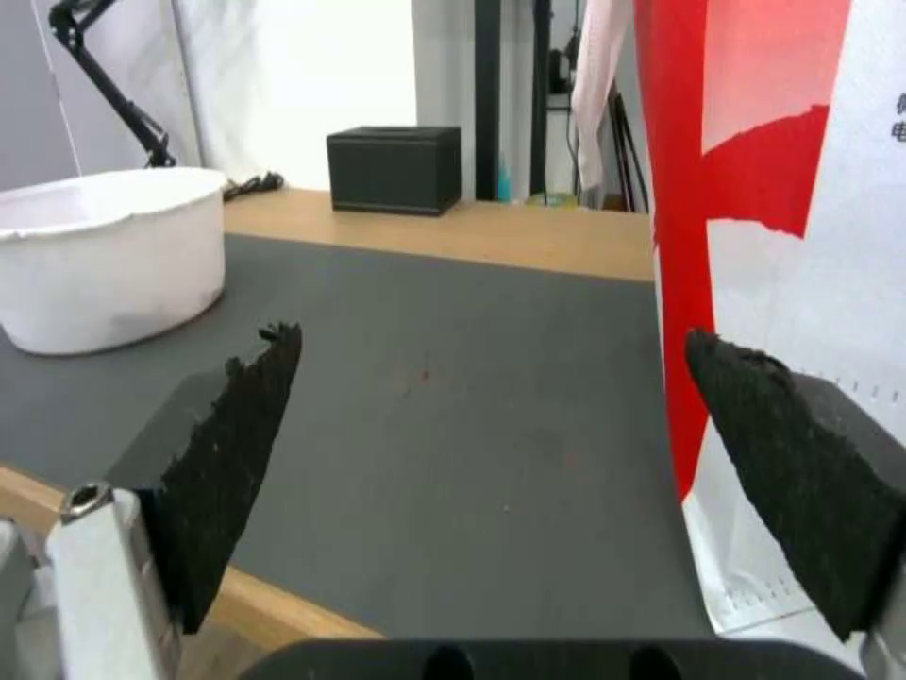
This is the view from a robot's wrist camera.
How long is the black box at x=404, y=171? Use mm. 226 mm.
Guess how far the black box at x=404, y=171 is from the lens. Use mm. 748 mm.
